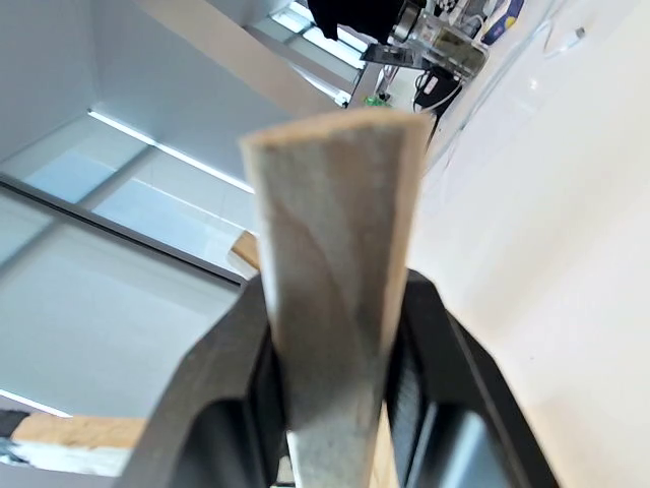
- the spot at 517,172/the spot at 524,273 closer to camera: The spot at 524,273
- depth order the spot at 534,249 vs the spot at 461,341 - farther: The spot at 534,249
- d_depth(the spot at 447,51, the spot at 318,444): 52 centimeters
